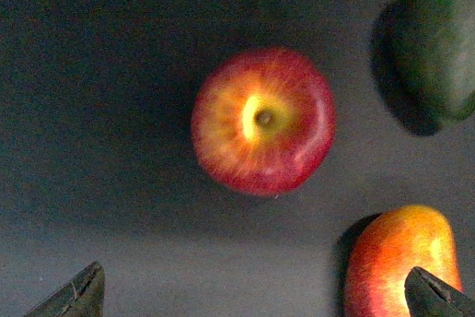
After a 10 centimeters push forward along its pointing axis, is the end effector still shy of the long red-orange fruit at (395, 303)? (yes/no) no
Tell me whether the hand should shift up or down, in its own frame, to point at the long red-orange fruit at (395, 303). It's down.
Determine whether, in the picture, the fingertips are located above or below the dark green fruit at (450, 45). In the picture, the fingertips are below the dark green fruit at (450, 45).
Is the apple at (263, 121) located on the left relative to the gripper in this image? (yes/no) no
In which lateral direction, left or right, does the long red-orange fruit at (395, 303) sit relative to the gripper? Right, as far as I can tell.
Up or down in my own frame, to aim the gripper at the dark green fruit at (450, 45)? Move the gripper up.
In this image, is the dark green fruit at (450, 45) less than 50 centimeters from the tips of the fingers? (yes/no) yes
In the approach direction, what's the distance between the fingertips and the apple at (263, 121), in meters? Around 0.101 meters forward.
